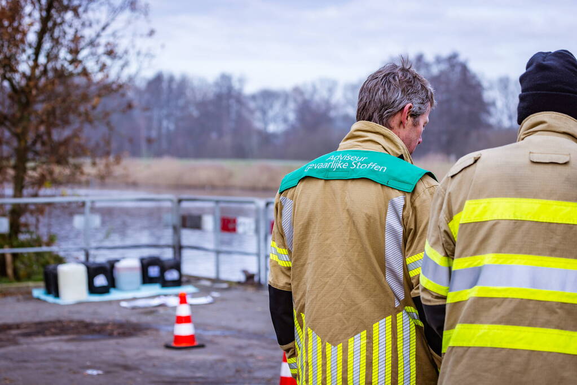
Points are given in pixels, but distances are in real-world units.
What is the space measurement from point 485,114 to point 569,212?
174 feet

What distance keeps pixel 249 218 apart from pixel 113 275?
2125 mm

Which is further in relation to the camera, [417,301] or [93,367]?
[93,367]

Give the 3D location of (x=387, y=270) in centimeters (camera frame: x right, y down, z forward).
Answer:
(35, 27, 257)

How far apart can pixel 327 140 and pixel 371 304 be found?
59.0 m

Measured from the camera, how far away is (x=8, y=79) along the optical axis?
36.2 ft

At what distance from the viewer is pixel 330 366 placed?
2.59m

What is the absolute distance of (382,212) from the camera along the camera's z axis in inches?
101

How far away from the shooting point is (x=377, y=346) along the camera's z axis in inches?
100

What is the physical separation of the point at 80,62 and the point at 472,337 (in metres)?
10.4

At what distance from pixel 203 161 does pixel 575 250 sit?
59545 mm

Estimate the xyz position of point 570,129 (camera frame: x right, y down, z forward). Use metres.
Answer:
(0.86, -0.19, 2.23)

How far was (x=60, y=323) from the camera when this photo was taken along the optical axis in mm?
8109

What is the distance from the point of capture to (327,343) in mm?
2604

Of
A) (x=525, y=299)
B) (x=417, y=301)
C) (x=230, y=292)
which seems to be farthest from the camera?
(x=230, y=292)

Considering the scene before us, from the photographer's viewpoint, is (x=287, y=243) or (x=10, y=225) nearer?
(x=287, y=243)

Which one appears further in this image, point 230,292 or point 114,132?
point 114,132

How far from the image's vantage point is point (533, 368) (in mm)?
2041

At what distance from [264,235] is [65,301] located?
2.94 m

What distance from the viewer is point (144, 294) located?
9.88 m

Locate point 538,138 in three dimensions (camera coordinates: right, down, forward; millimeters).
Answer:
(758, -164, 2205)

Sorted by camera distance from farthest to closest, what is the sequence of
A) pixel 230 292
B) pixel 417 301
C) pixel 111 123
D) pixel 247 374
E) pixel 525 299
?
pixel 111 123 > pixel 230 292 > pixel 247 374 > pixel 417 301 > pixel 525 299

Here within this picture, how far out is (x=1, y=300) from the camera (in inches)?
379
